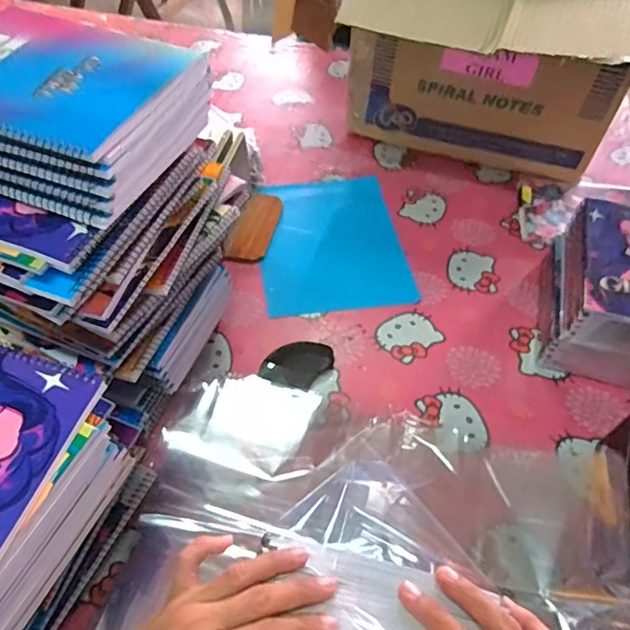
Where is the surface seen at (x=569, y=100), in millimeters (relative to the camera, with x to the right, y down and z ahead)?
(379, -321, 814)

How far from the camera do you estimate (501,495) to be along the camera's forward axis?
1.849 ft

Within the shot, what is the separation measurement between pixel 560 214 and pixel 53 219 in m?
0.746

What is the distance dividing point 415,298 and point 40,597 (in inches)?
21.81

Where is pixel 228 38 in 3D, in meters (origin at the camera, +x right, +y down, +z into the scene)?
(-0.207, -0.649, 1.230)

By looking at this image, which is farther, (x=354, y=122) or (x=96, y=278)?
(x=354, y=122)

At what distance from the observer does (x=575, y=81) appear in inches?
31.26

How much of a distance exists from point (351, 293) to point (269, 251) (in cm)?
13.8

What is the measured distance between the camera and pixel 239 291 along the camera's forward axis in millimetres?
732

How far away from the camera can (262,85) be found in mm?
1078

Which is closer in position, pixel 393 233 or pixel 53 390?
pixel 53 390

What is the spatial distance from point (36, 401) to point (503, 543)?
0.460 m

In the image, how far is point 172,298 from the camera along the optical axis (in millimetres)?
531

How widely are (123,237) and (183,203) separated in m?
0.096

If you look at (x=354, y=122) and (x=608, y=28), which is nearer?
(x=608, y=28)

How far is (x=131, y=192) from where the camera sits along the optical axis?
0.385 metres

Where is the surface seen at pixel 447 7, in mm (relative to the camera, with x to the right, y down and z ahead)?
(172, -404, 706)

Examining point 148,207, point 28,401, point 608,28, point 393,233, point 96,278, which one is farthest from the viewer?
point 393,233

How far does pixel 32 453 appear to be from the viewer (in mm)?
332

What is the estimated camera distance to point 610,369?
65.9 cm

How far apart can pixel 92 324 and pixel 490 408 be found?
0.463 meters

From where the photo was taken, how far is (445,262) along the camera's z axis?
0.790 metres

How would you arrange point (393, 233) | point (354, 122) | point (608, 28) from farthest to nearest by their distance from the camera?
point (354, 122) → point (393, 233) → point (608, 28)
